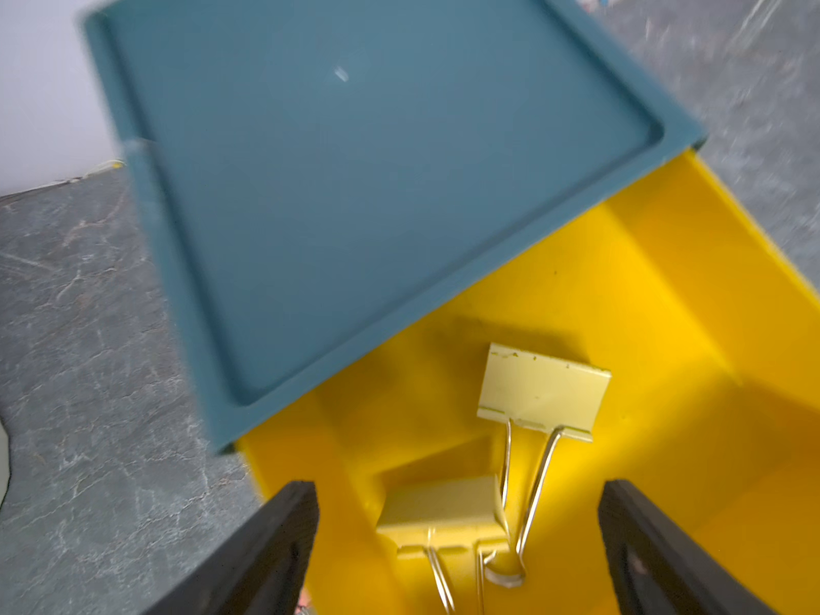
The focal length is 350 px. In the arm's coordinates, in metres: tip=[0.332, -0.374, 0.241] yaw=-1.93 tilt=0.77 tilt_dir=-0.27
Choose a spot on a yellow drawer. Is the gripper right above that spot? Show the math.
Yellow drawer: at (699, 320)
Where the gripper would land: (451, 495)
Error right in the image ≈ 0.114 m
Error up in the image ≈ 0.060 m
Image right, in the arm's axes = (cos(yaw), sin(yaw)) = (cos(-1.93), sin(-1.93)) = (-0.352, -0.936)
Image up, in the arm's axes = (-sin(yaw), cos(yaw)) = (0.936, -0.352)
Move = error right × image right + error up × image up = 0.114 × (-0.352, -0.936) + 0.060 × (0.936, -0.352) = (0.016, -0.128) m
Target = tip + move = (0.332, -0.374) + (0.016, -0.128) = (0.348, -0.502) m
Length of the move = √(0.016² + (-0.128)²) = 0.129 m
Lined up (within 0.02 m)? 0.129 ≥ 0.02, so no
